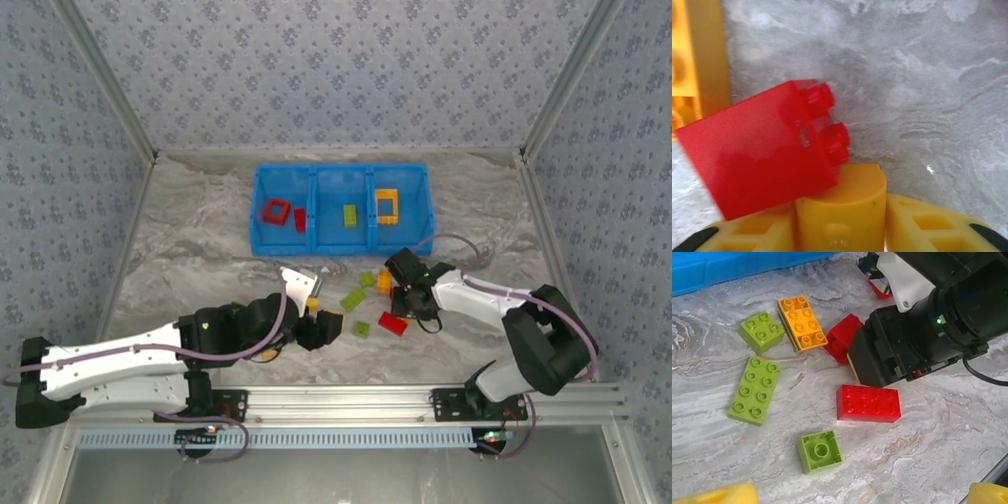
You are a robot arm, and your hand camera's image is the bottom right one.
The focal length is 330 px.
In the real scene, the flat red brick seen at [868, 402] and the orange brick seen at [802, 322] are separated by 10.9 cm, point to point.
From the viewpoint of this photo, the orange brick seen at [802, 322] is 35.0 cm away.
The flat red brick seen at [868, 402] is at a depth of 33.3 cm.
